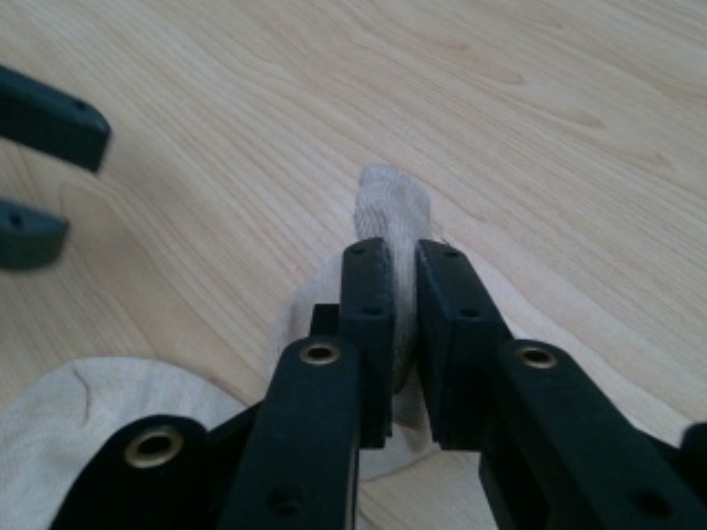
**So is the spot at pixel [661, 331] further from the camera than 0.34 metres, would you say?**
No.

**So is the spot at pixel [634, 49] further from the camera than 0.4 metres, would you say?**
No.

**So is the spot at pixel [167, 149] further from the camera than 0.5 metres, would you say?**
No.

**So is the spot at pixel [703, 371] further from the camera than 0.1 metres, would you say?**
Yes.

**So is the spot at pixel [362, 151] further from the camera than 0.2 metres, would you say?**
Yes.

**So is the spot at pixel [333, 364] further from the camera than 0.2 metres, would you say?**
No.

